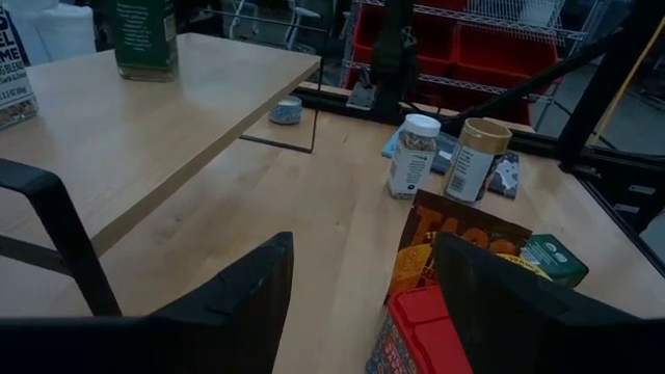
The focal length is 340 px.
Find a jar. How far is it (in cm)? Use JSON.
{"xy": [414, 154], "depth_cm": 42.3}
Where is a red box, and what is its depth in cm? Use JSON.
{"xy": [500, 58], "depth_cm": 184.6}
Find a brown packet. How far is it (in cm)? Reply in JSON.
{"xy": [437, 214], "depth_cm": 24.4}
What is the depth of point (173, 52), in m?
0.286
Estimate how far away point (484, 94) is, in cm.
181.4
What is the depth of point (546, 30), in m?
1.770
